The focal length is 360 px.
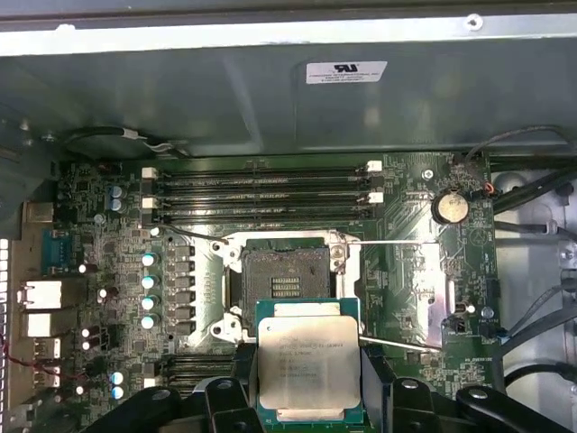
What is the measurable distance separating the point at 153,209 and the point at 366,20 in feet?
0.59

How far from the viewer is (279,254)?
241 millimetres

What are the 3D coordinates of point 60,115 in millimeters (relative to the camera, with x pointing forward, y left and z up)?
(174, 111, 51)

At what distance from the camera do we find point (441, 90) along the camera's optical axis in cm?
15.6

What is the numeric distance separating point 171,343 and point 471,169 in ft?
0.78

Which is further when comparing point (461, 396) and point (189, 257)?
point (189, 257)

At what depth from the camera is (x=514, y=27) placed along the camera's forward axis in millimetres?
99

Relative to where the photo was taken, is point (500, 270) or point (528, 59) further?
point (500, 270)

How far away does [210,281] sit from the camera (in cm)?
24.3

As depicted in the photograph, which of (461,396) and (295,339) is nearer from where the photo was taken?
(461,396)

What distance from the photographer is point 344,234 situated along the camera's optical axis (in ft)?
0.80

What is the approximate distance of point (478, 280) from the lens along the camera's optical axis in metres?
0.24

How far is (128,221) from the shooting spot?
24.8 cm

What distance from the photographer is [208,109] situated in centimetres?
17.6

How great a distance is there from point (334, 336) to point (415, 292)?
10.9 centimetres

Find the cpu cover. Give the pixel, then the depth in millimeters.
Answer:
(351,270), 238 millimeters

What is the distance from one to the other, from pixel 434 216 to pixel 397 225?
0.086ft

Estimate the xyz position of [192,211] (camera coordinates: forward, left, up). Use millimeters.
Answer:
(246, 64, 6)
